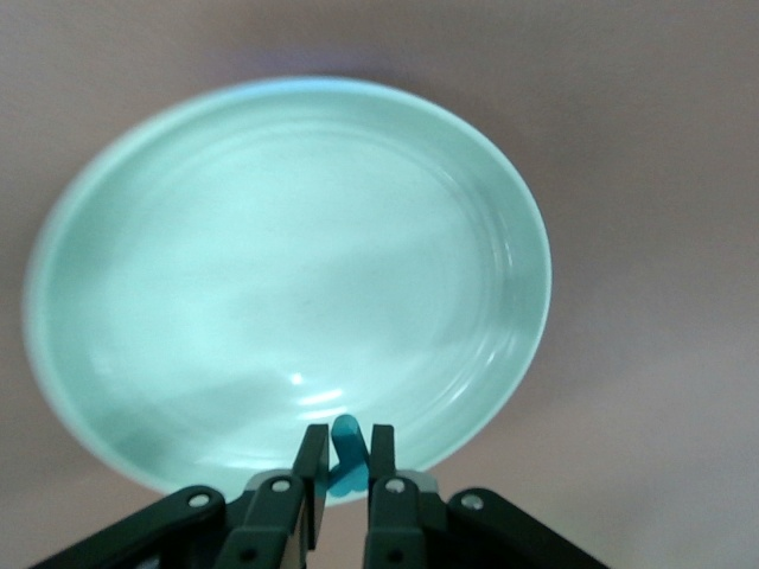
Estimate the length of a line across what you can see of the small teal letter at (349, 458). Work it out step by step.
Real size ≈ 2.5 cm
Endpoints: (347, 493), (352, 416)
Apparent size = √((352 - 347)² + (493 - 416)²) = 77 px
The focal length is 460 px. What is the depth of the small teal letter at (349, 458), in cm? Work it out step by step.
Distance from the camera = focal length × real size / apparent size = 460 × 2.5 / 77 = 14.9 cm
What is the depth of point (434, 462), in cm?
23.4
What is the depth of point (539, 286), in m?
0.192
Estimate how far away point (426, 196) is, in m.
0.179
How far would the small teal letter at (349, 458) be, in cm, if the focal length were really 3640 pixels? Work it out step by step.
Distance from the camera = focal length × real size / apparent size = 3640 × 2.5 / 77 = 118.2 cm
